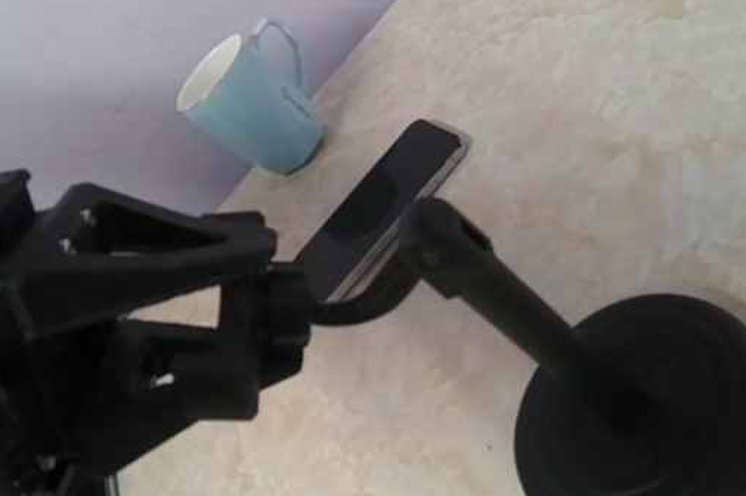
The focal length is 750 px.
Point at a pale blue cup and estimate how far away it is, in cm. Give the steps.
Position in the image: (257, 111)
Endpoints: (210, 53), (322, 135)
Apparent size = √((322 - 210)² + (135 - 53)²) = 139 px
Actual size ≈ 12.2 cm
Distance = focal length × actual size / apparent size = 750 × 12.2 / 139 = 65.8 cm
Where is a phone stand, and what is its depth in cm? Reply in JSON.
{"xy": [647, 428], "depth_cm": 27.1}
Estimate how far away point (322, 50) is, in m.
0.768
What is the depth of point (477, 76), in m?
0.532
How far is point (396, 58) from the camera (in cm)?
64.5
